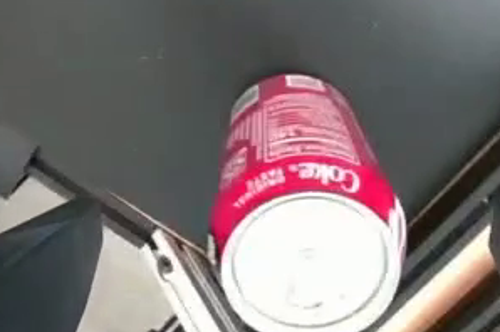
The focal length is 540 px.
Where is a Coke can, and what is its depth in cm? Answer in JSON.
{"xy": [306, 212], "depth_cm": 16.4}
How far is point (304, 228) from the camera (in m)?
0.167
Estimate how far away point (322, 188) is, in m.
0.163
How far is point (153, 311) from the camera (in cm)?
135.8
